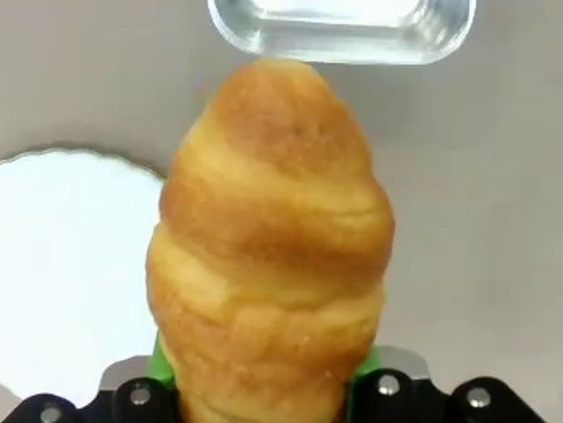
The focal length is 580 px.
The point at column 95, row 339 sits 393 mm from the camera.
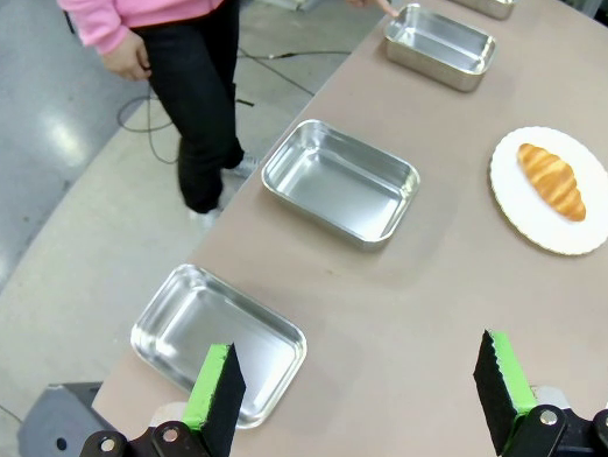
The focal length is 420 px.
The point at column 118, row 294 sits 1509 mm from the camera.
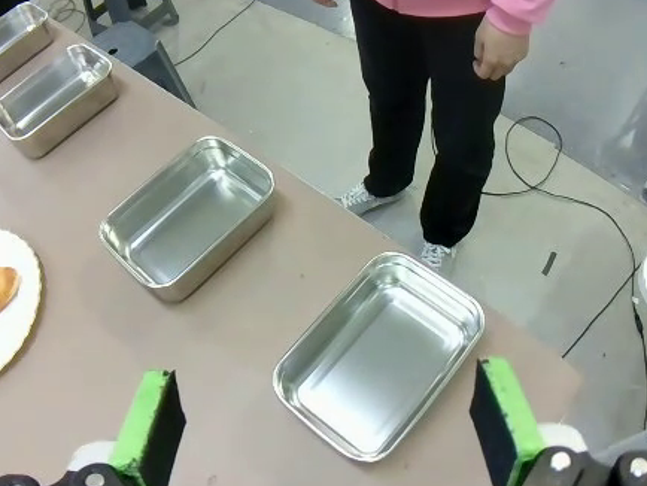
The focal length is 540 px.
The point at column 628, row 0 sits 2216 mm from the camera.
